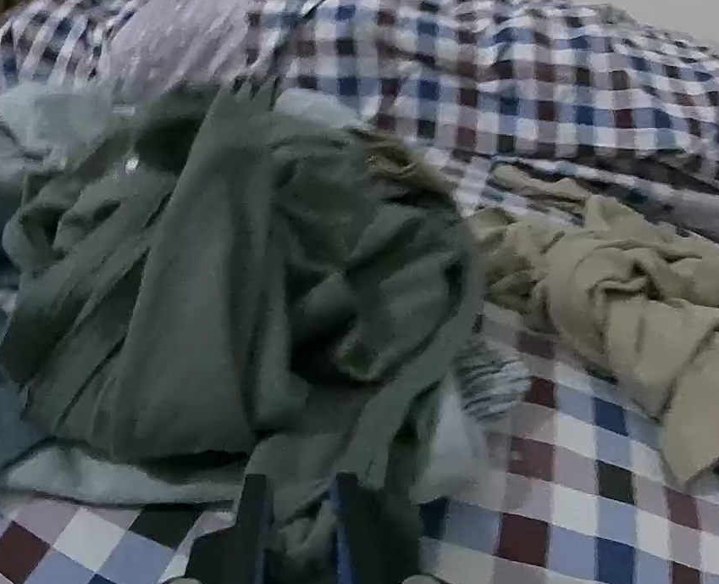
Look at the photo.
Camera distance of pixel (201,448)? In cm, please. 18.1cm.
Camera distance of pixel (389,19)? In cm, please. 56.9cm.
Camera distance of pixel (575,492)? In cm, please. 22.8cm.
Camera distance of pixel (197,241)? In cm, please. 19.5cm.
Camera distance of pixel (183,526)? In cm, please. 18.8cm.
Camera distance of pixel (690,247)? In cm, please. 34.7cm.
